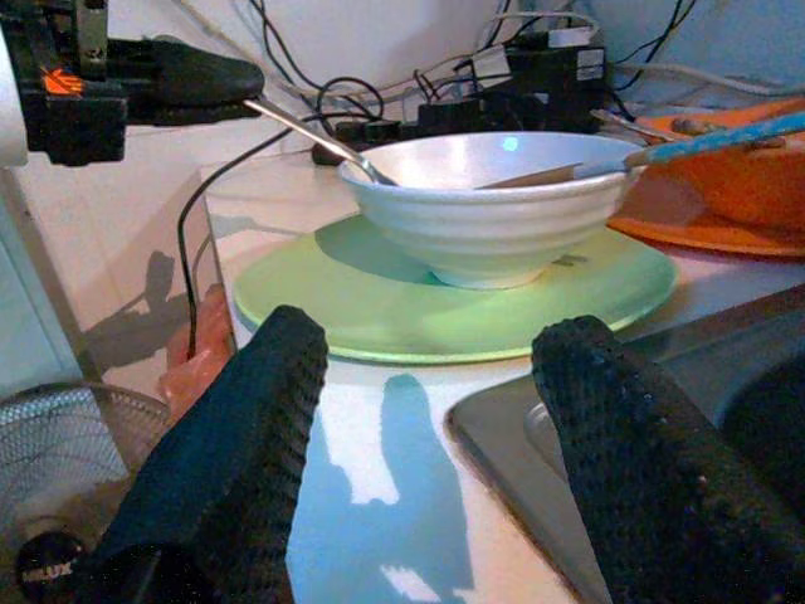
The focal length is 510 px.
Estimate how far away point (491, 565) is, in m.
0.134
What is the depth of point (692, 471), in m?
0.060
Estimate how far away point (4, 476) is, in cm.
69.9
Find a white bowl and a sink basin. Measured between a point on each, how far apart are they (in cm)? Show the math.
White bowl: pixel (482, 239), depth ≈ 22.0 cm
Sink basin: pixel (736, 359), depth ≈ 20.8 cm
Gap across the image ≈ 11.5 cm
Depth gap = 22.0 - 20.8 = 1.2 cm
Total distance = √(gap across the image² + depth gap²) = √(11.5² + 1.2²) = 11.6 cm
